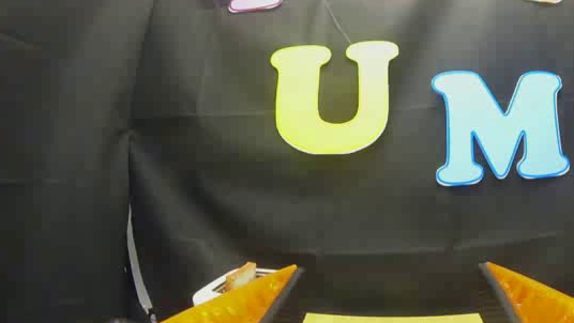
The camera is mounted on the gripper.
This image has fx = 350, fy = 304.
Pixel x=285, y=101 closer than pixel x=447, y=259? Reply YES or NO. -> NO
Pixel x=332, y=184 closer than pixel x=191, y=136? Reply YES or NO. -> YES
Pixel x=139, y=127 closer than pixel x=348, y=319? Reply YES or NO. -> NO
